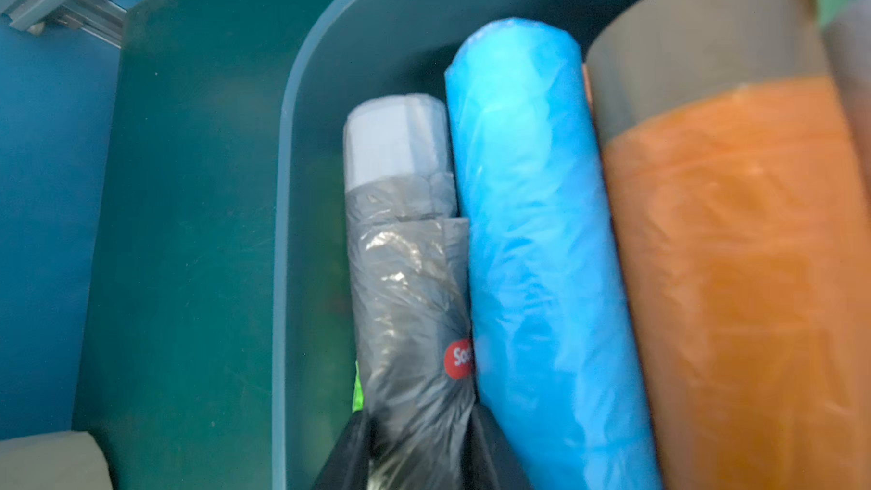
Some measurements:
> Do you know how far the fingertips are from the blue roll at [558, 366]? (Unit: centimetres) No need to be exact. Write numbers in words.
five centimetres
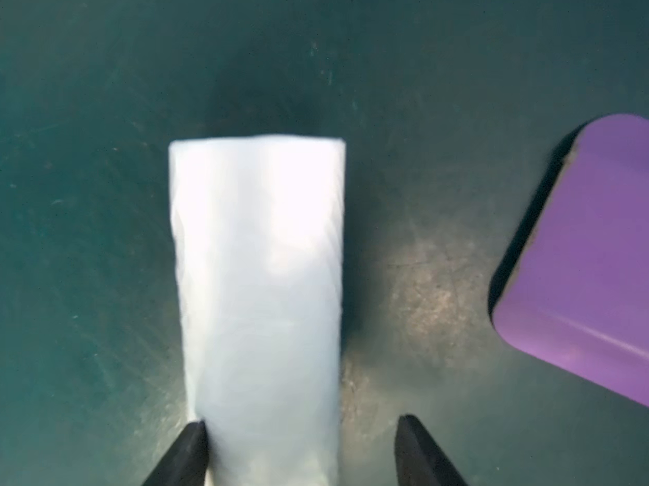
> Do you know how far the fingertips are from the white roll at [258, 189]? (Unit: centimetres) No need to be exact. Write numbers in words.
seven centimetres
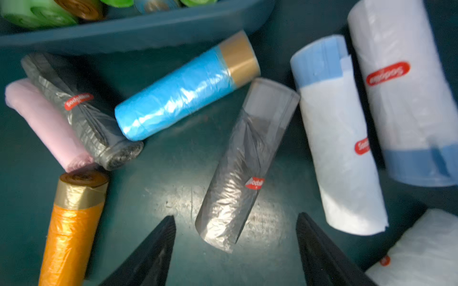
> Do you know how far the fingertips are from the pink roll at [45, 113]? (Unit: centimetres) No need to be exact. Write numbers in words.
twenty-five centimetres
